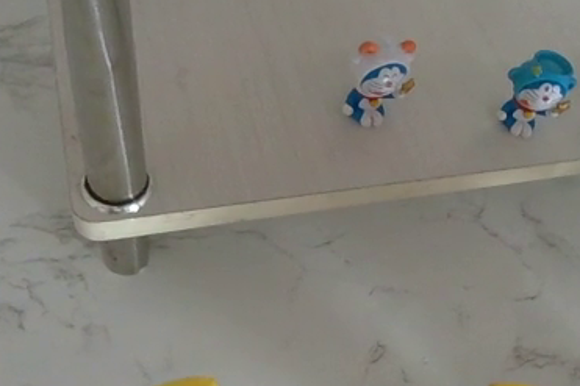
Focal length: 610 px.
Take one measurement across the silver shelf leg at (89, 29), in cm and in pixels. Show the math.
Real size ≈ 2.0 cm
Endpoints: (64, 33), (129, 25)
Size in the image = sqrt((129 - 64)^2 + (33 - 25)^2) = 65 px
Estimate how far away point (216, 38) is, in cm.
33.7
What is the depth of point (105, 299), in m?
0.310
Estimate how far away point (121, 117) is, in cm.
22.6
